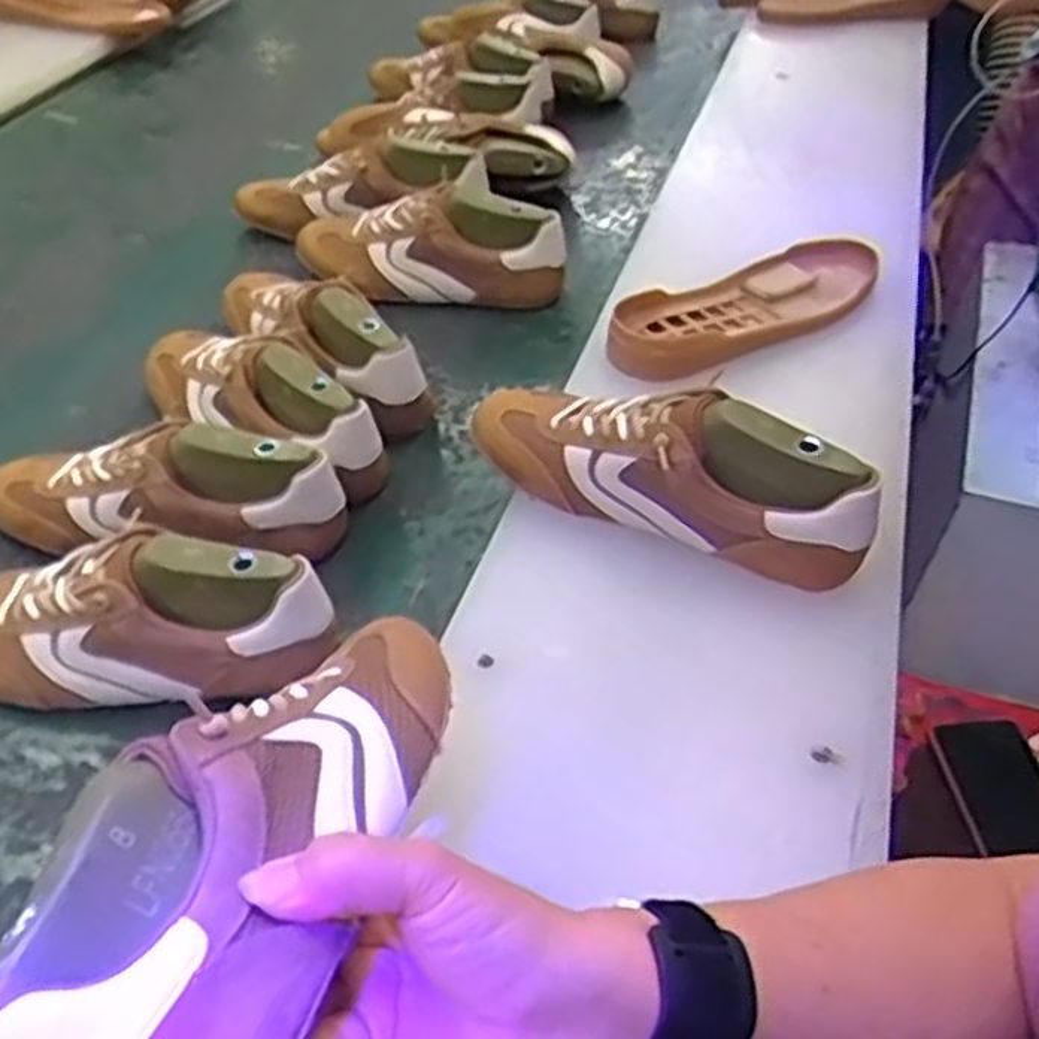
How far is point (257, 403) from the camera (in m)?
0.72
